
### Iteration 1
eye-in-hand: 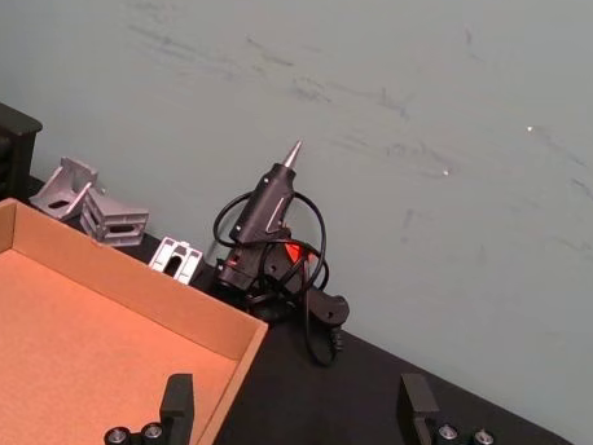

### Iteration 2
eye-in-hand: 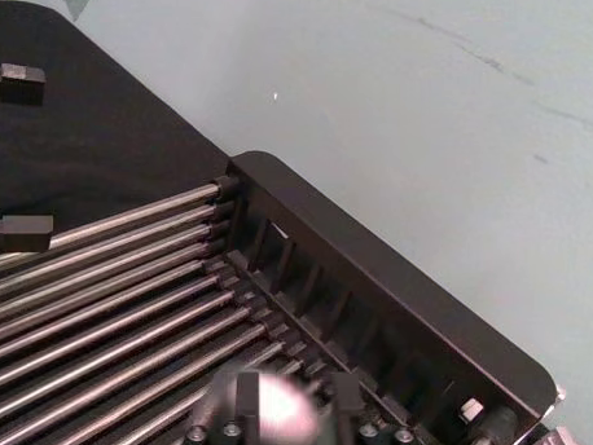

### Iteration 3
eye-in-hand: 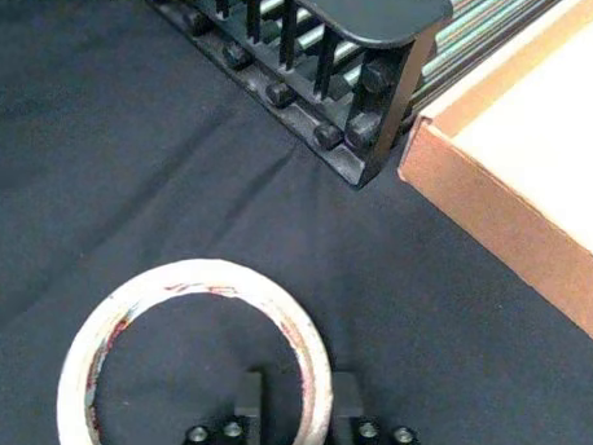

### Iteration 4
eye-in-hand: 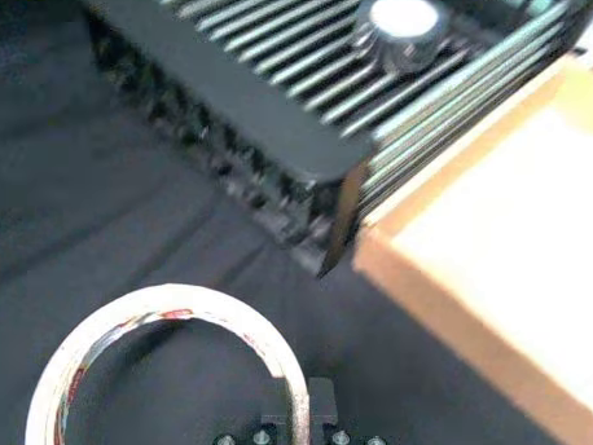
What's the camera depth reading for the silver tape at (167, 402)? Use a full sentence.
By my estimate, the silver tape at (167, 402) is 22.6 cm from the camera.
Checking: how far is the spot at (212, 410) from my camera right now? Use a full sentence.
The camera sees the spot at (212, 410) at a depth of 22.5 cm.
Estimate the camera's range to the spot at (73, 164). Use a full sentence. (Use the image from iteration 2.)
The depth of the spot at (73, 164) is 41.6 cm.
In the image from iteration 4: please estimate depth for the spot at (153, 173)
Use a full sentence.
The spot at (153, 173) sits 30.6 cm from the camera.
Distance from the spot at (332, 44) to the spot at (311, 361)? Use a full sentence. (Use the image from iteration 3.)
The Euclidean distance from the spot at (311, 361) to the spot at (332, 44) measures 11.9 cm.
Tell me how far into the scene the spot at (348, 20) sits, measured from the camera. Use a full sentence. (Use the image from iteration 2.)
The distance between the lens and the spot at (348, 20) is 35.9 cm.
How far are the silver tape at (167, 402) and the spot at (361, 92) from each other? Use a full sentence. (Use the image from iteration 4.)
The spot at (361, 92) lies at a distance from the silver tape at (167, 402) of about 22.7 cm.
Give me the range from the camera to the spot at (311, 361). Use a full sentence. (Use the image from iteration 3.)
The camera sees the spot at (311, 361) at a depth of 17.9 cm.
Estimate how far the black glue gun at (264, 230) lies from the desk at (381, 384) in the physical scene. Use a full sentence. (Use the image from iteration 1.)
Measured in 3D, the distance from the desk at (381, 384) to the black glue gun at (264, 230) is 14.6 cm.
